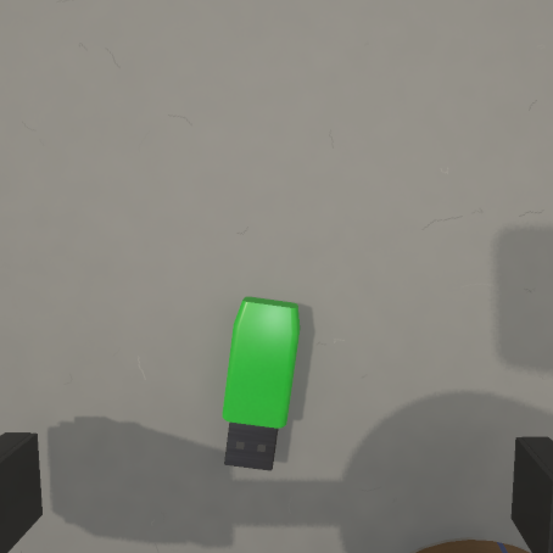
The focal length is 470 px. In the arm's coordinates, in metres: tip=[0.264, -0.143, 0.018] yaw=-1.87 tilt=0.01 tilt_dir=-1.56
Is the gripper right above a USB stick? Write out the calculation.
USB stick: pixel (260, 380)
Spot straight below the gripper: (281, 441)
Error right in the picture ≈ -0.005 m
Error up in the picture ≈ 0.018 m
Picture right, in the arm's axes = (cos(yaw), sin(yaw)) = (cos(-1.87), sin(-1.87)) = (-0.295, -0.956)
Picture up, in the arm's axes = (-sin(yaw), cos(yaw)) = (0.956, -0.295)
Move = error right × picture right + error up × picture up = -0.005 × (-0.295, -0.956) + 0.018 × (0.956, -0.295) = (0.019, -0.001) m
Target = tip + move = (0.264, -0.143) + (0.019, -0.001) = (0.283, -0.144) m
Distance to move = √(0.019² + (-0.001)²) = 0.019 m
Lined up (within 0.02 m)? 0.019 < 0.02, so yes
